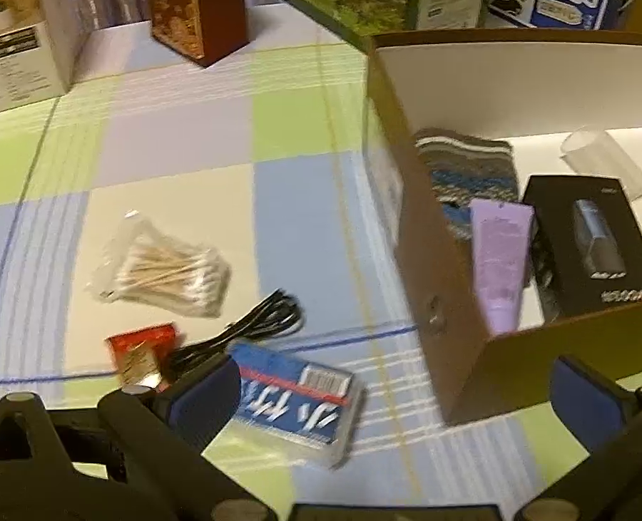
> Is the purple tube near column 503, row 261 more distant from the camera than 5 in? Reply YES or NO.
YES
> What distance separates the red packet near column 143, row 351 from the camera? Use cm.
about 32 cm
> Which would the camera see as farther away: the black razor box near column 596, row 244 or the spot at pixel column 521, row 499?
the black razor box near column 596, row 244
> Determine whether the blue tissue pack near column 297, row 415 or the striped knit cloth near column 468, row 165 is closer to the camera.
the blue tissue pack
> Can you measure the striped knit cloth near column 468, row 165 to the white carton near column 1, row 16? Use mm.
about 468 mm
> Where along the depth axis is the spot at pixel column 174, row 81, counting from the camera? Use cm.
about 52 cm
